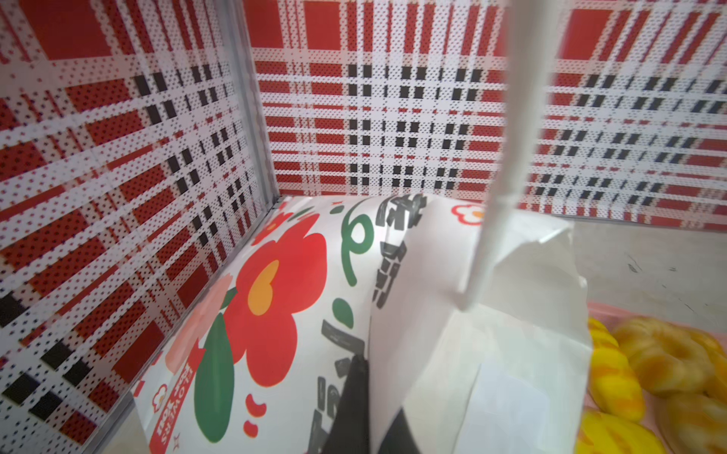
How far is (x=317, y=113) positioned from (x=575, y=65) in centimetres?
52.5

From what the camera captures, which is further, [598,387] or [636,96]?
[636,96]

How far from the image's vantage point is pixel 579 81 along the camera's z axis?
502 mm

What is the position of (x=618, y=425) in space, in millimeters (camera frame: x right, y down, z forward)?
(246, 185, 248)

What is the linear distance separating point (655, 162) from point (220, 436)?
0.881m

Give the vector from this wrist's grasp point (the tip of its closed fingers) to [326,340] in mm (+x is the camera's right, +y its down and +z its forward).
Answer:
(-16, -6, 11)

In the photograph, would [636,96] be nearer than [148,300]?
No

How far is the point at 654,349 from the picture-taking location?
30.2cm

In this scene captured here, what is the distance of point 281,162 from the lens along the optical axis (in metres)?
0.648

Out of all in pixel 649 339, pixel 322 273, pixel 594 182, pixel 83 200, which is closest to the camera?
pixel 322 273

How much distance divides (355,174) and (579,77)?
50.0cm

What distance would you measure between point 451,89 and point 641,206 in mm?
565

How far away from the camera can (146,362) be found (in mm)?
368

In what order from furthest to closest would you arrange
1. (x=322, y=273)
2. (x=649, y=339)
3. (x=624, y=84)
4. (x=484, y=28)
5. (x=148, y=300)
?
(x=624, y=84), (x=484, y=28), (x=148, y=300), (x=649, y=339), (x=322, y=273)

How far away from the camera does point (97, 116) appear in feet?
0.925

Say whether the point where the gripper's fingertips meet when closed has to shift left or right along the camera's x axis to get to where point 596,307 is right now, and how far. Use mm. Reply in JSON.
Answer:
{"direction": "right", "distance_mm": 361}

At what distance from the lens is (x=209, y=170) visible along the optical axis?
0.469 meters

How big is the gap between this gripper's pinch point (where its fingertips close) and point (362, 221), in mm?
60

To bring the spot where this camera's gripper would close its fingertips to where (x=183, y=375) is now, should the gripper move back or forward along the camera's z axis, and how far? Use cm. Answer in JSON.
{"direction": "forward", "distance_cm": 3.6}

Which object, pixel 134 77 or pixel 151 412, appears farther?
pixel 134 77

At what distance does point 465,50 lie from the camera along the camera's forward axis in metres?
0.489

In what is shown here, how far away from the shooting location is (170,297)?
40.3cm

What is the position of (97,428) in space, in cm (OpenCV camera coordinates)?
(-33.0, 23.2, 30.8)

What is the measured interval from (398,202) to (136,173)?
386 millimetres

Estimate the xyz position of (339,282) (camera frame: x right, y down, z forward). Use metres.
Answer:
(-0.013, 0.024, 0.112)

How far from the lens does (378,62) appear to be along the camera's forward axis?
20.19 inches

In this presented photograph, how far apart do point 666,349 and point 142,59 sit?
28.88 inches
